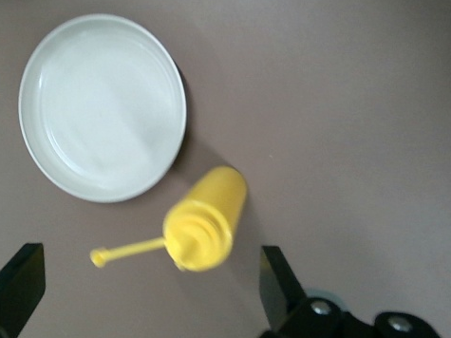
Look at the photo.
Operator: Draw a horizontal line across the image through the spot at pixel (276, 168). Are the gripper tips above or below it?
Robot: Below
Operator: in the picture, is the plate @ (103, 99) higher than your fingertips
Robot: Yes
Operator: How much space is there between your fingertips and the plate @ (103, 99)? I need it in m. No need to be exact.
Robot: Around 0.27 metres
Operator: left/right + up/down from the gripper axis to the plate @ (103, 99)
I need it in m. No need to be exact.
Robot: 0.07 metres to the left, 0.05 metres up
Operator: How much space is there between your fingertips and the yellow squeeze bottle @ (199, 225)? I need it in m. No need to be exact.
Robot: Around 0.08 metres
